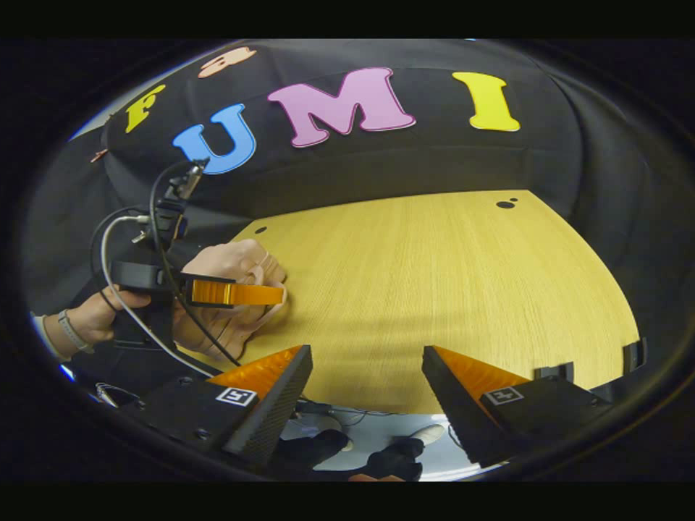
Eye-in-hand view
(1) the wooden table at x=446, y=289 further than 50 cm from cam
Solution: No.
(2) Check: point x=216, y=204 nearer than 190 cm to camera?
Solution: Yes.
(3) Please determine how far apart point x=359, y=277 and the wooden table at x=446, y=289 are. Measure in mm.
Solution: 178 mm
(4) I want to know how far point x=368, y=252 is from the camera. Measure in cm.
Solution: Looks like 51.3 cm.
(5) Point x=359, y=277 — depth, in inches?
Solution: It's 17.7 in away.
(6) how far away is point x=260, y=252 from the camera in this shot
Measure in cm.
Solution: Its depth is about 44.0 cm.
